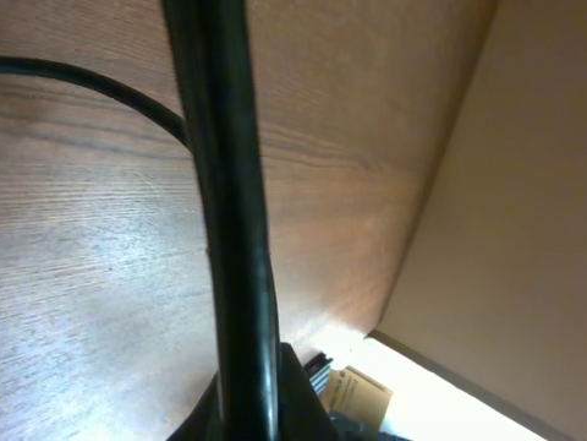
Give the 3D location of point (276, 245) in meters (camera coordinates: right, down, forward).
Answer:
(-0.017, 0.025, 0.399)

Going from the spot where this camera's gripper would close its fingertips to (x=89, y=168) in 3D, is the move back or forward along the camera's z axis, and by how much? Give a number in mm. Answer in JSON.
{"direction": "forward", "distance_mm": 107}

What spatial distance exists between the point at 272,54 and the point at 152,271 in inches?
6.97

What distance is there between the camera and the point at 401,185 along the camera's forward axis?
0.687 metres

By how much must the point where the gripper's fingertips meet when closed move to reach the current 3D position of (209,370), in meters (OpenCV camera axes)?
(-0.075, 0.111, 0.284)

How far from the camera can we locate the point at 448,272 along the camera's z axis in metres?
0.898

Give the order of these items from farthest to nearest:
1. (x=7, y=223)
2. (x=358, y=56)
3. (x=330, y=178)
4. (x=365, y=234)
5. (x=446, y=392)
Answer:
(x=446, y=392)
(x=365, y=234)
(x=330, y=178)
(x=358, y=56)
(x=7, y=223)

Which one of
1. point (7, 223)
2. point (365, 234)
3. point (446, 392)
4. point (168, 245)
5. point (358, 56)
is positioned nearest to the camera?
point (7, 223)

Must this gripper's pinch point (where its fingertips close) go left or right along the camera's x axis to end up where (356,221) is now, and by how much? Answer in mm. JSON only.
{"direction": "right", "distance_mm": 94}

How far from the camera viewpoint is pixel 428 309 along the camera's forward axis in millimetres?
929

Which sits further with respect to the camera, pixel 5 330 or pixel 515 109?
pixel 515 109

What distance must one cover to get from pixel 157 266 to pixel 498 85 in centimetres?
80.3

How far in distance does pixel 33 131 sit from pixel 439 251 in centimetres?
85.8

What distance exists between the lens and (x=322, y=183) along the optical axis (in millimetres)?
432

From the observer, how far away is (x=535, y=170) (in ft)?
2.627

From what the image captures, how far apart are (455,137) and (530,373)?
515 millimetres

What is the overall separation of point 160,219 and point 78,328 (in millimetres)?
82

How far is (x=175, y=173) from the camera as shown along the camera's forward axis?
253 millimetres

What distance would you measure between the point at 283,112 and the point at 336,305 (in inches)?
15.30

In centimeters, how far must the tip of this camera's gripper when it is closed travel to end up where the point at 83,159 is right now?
15.8

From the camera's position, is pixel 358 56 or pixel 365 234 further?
pixel 365 234

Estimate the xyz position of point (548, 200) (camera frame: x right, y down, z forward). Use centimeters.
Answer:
(49.4, -3.9, 79.4)

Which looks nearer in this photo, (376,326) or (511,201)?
(511,201)

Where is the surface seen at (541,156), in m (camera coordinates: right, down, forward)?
(0.479, -0.125, 0.793)

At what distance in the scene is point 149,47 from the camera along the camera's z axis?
0.205m

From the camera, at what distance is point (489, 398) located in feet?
2.882

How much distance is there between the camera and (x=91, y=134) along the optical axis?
0.196m
